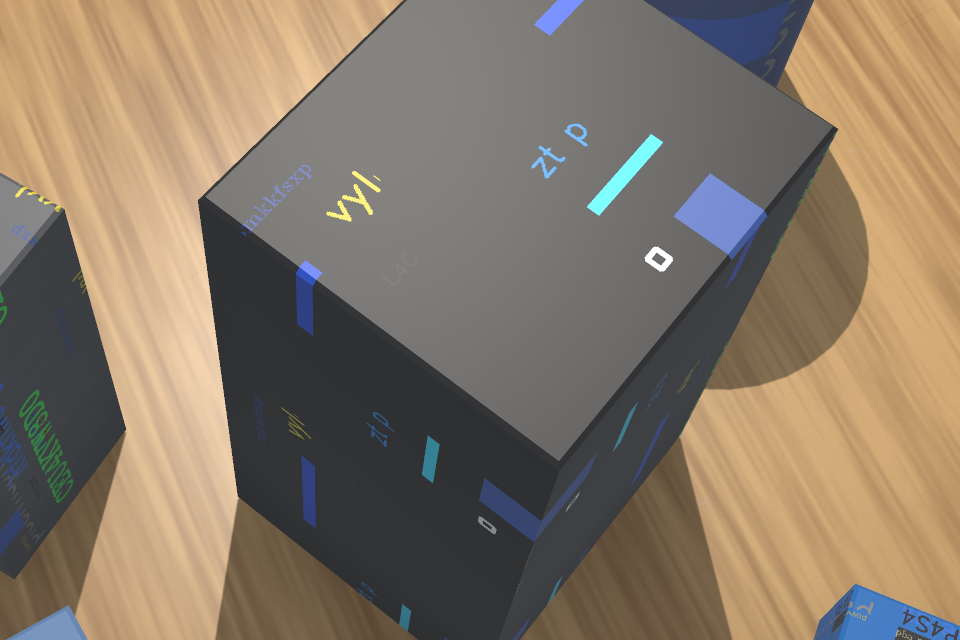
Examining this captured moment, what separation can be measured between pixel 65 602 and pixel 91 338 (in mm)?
62

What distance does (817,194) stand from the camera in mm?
394

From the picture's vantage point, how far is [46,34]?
395mm

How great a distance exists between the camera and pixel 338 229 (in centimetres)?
23.5

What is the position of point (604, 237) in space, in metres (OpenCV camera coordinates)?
(0.018, -0.012, 0.238)

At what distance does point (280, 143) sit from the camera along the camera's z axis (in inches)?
9.48

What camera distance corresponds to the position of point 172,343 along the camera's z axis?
362mm

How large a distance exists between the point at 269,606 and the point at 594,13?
0.148 metres

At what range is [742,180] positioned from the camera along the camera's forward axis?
245 mm

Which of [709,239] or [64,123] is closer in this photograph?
[709,239]

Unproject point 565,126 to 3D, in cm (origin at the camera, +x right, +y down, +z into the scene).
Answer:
(1.3, -2.9, 24.6)

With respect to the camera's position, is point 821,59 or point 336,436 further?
point 821,59

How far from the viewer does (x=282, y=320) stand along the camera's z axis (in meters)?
0.250

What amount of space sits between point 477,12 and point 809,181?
0.059 meters

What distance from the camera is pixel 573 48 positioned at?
0.829ft

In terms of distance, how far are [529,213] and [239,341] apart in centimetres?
6.0

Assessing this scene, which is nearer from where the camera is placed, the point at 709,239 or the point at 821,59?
the point at 709,239
